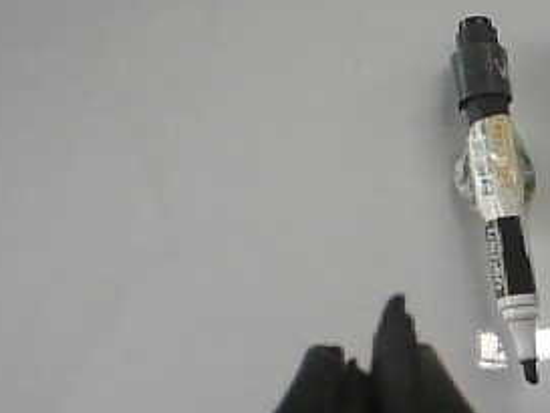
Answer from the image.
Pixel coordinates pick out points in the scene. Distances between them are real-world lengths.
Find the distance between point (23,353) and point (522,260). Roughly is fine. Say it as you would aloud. one hundred eighty-seven millimetres
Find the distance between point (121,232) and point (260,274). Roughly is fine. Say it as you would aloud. fifty-six millimetres
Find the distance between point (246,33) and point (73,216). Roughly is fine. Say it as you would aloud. ninety-nine millimetres
